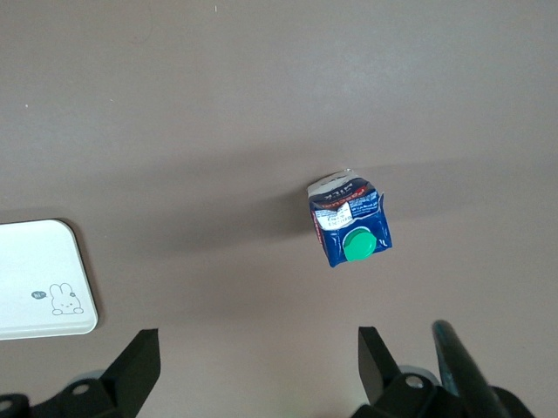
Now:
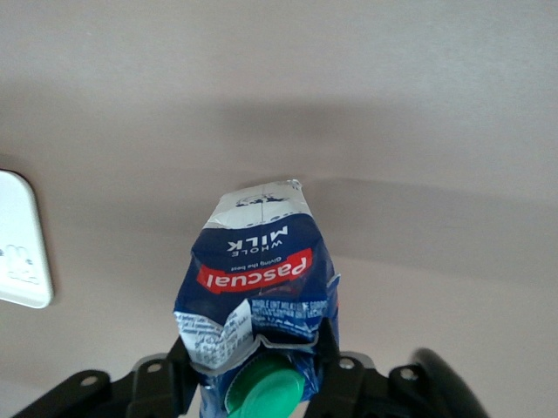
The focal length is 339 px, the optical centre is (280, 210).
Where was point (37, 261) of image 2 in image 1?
[80, 291]
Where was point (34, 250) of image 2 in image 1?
[77, 282]
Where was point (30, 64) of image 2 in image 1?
[65, 133]
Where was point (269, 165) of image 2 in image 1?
[262, 165]
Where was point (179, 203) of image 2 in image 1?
[199, 209]
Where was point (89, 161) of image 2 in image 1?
[122, 195]
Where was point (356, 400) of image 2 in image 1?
on the gripper
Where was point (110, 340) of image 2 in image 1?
hidden
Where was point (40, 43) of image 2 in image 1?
[74, 115]
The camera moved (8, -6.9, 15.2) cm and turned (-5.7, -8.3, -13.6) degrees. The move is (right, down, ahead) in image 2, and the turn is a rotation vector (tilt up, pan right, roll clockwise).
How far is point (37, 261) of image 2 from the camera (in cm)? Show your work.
Same point in image 1: (80, 291)
Lens distortion: small
Without the rotation = (80, 291) rotated by (5.7, 8.3, 13.6) degrees = (135, 212)
Parallax in x = 135 - 37 = 98 px
Pixels from centre = 135 - 280 = -145 px
Depth = (focal length × move right - pixels from centre × move ahead) / parallax = (339 × 8 - (-145) × 15.2) / 98 = (2712 - (-2204)) / 98 = 4916 / 98 = 50.2 cm
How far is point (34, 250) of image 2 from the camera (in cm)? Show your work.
Same point in image 1: (77, 282)
Lens distortion: small
Without the rotation = (77, 282) rotated by (5.7, 8.3, 13.6) degrees = (134, 204)
Parallax in x = 134 - 34 = 100 px
Pixels from centre = 134 - 280 = -146 px
Depth = (focal length × move right - pixels from centre × move ahead) / parallax = (339 × 8 - (-146) × 15.2) / 100 = (2712 - (-2219.2)) / 100 = 4931.2 / 100 = 49.3 cm
